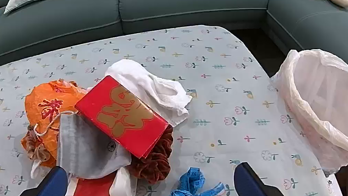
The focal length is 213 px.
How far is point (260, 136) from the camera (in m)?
0.283
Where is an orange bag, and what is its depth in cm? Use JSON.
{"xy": [48, 108], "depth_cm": 25.4}
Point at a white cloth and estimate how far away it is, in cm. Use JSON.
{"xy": [151, 87], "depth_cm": 29.5}
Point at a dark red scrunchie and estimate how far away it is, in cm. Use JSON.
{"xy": [153, 161], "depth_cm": 24.6}
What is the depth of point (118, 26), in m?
0.841
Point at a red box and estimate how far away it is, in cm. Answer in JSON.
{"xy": [121, 116], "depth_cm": 23.0}
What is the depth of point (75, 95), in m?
0.268
